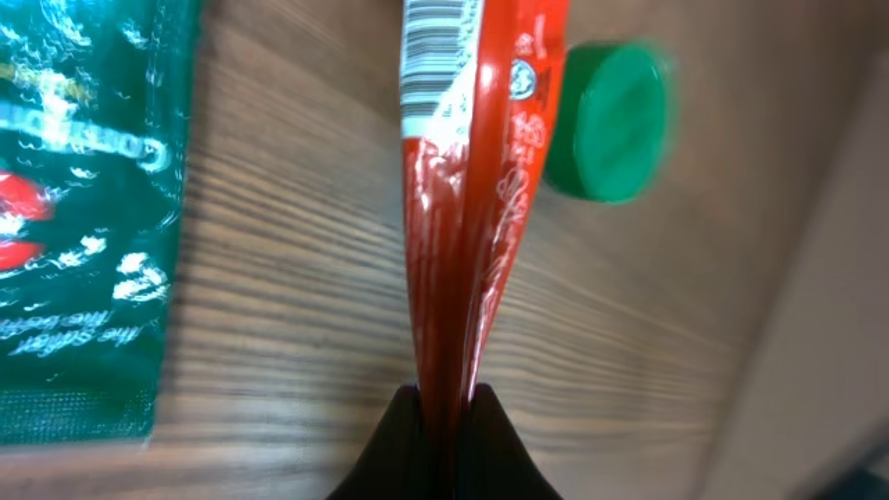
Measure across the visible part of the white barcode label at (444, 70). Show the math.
Actual span ~ 1.4 cm
Endpoints: (400, 67), (476, 73)
Span in pixels = sqrt((476 - 400)**2 + (73 - 67)**2) = 76 px
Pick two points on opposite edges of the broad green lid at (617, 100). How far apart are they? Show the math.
Actual span ~ 6.3 cm
Endpoints: (598, 200), (629, 44)
Span in pixels = sqrt((629 - 598)**2 + (200 - 44)**2) = 159 px
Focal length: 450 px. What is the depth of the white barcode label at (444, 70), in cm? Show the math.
Depth = focal length * actual span / span in pixels = 450 * 1.4 / 76 = 8.3 cm
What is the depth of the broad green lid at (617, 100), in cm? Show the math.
Depth = focal length * actual span / span in pixels = 450 * 6.3 / 159 = 17.8 cm
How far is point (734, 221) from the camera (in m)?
0.525
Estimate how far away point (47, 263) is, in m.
0.140
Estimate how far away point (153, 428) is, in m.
0.186
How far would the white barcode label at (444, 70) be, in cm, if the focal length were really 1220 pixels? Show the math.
Depth = focal length * actual span / span in pixels = 1220 * 1.4 / 76 = 22.5 cm
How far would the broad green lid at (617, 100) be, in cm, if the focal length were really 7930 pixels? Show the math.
Depth = focal length * actual span / span in pixels = 7930 * 6.3 / 159 = 314.2 cm
